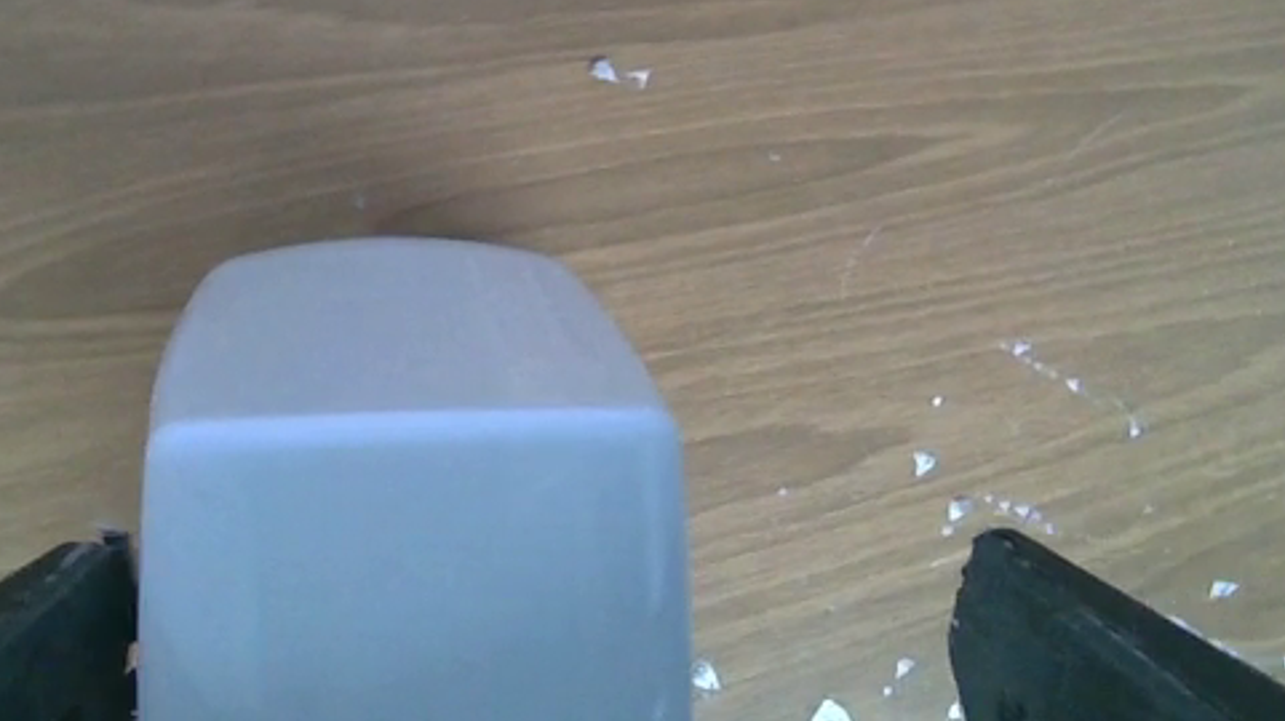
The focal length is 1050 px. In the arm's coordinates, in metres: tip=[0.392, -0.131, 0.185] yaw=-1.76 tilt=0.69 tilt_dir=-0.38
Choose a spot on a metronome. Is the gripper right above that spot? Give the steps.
Metronome: pixel (415, 535)
Spot straight below the gripper: (538, 600)
Error right in the picture ~ -0.012 m
Error up in the picture ~ 0.007 m
Picture right, in the arm's axes = (cos(yaw), sin(yaw)) = (cos(-1.76), sin(-1.76)) = (-0.188, -0.982)
Picture up, in the arm's axes = (-sin(yaw), cos(yaw)) = (0.982, -0.188)
Move = error right * picture right + error up * picture up = -0.012 * (-0.188, -0.982) + 0.007 * (0.982, -0.188) = (0.009, 0.010) m
Target = tip + move = (0.392, -0.131) + (0.009, 0.010) = (0.401, -0.121) m
Distance to move = sqrt(0.009**2 + 0.010**2) = 0.013 m
Lined up (within 0.02 m)? 0.013 < 0.02, so yes
